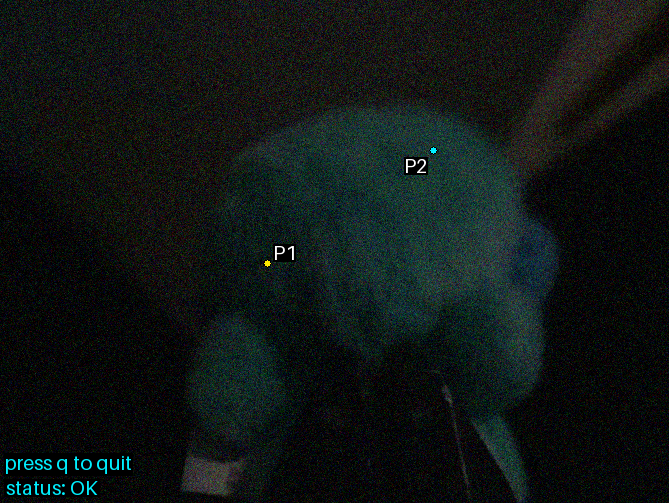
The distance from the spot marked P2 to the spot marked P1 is four centimetres.
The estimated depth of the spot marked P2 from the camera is twelve centimetres.
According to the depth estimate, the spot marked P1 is eleven centimetres from the camera.
